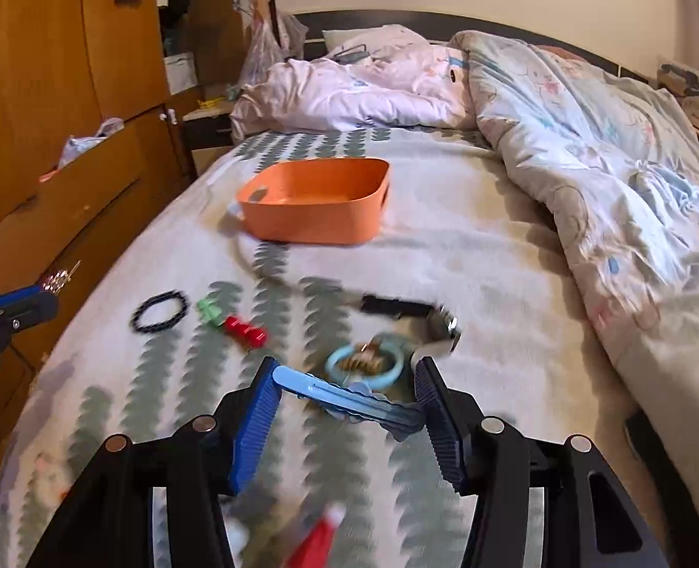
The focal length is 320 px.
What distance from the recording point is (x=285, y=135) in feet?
2.620

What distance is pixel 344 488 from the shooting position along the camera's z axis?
0.183 meters

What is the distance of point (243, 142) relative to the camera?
2.675ft

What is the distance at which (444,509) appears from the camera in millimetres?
166

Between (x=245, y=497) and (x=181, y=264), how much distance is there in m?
0.311

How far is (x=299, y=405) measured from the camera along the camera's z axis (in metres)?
0.245

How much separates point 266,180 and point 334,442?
0.395 meters

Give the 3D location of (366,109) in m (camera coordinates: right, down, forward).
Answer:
(0.044, -0.442, 0.715)

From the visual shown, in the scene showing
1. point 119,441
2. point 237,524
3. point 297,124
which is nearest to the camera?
point 119,441

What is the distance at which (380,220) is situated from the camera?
1.301ft

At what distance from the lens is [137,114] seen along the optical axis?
1.006 m

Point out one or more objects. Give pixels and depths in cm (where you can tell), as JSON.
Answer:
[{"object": "light blue hair clip", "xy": [348, 398], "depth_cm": 10.8}, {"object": "red bead clip", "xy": [246, 329], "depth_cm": 29.8}, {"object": "black bead bracelet", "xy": [160, 309]}, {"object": "pale blue ring", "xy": [337, 365]}, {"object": "orange basket", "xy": [312, 216], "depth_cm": 36.7}]

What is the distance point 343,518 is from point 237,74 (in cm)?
183.4

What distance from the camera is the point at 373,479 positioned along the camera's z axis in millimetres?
185

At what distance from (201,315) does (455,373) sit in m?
0.271

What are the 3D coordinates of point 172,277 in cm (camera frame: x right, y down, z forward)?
(-23.1, -0.9, 36.7)

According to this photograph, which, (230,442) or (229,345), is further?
(229,345)

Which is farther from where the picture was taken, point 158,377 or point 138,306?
point 138,306
